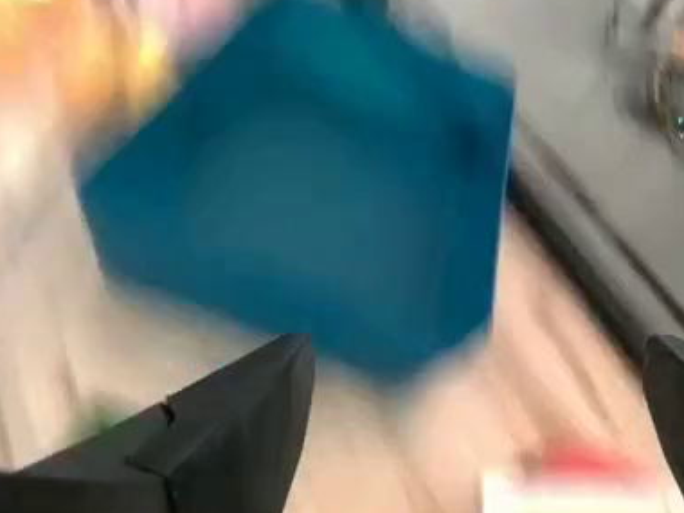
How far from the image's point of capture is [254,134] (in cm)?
39.1

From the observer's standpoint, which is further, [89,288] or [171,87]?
[171,87]

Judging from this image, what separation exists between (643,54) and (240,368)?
388.9 centimetres

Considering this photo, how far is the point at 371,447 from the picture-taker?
0.277 metres

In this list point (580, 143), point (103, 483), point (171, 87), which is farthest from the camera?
point (580, 143)

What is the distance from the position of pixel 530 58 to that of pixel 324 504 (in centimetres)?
292.2

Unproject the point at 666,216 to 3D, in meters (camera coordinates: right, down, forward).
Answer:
(1.366, -0.168, 2.293)

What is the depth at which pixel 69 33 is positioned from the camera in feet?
1.284

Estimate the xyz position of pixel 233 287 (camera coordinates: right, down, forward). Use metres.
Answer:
(-0.048, 0.014, 0.274)

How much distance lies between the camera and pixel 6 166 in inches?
12.47

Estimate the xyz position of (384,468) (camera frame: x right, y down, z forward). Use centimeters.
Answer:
(2.0, 9.9, 27.2)

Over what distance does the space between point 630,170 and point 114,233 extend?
2610 mm

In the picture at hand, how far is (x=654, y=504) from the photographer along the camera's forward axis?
0.987ft

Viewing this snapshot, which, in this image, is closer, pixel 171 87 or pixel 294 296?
pixel 294 296

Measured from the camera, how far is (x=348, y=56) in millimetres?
448

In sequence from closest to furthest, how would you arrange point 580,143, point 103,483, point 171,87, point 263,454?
point 103,483 → point 263,454 → point 171,87 → point 580,143

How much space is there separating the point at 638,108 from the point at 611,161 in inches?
24.80

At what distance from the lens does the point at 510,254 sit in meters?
0.393

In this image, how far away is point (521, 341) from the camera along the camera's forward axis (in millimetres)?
346

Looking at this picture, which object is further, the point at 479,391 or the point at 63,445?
the point at 479,391

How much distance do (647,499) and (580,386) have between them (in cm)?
7.1

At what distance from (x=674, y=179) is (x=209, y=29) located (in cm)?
263.4

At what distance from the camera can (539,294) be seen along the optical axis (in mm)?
377
